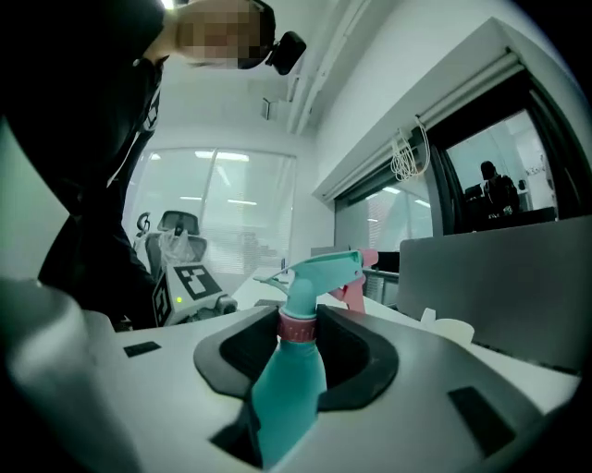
Tell me how far into the scene the pink collar near (297, 326) sits, measured from the camera. -> 0.3 feet
camera to the point at (226, 246) distance pls -> 5.2 feet
Tell me the distance between the camera and the point at (291, 149). -> 5.9 feet
the depth at the point at (407, 260)? -> 1.2 feet
please estimate depth for the point at (317, 151) -> 5.7 feet
3 feet: is the point at (181, 181) farther than that from the camera? Answer yes or no. -> yes
depth from camera for the point at (312, 189) -> 6.0 feet
